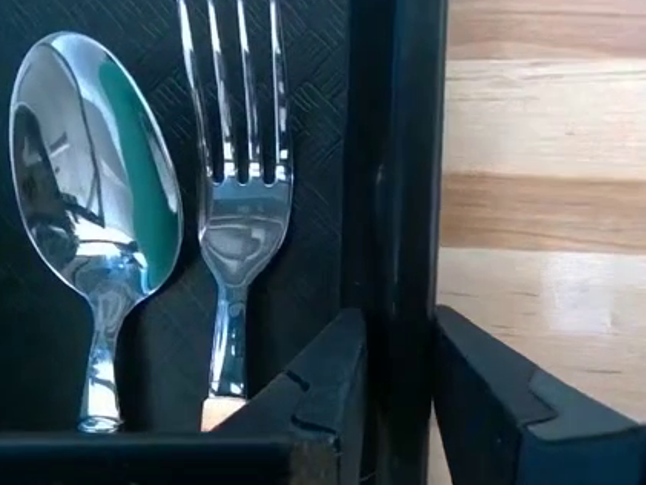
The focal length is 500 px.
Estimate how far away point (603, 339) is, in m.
0.114
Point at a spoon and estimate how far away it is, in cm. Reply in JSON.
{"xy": [98, 209], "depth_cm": 11.1}
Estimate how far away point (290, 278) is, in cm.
11.8
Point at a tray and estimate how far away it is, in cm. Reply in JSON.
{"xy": [393, 148], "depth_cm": 10.2}
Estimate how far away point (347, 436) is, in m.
0.065
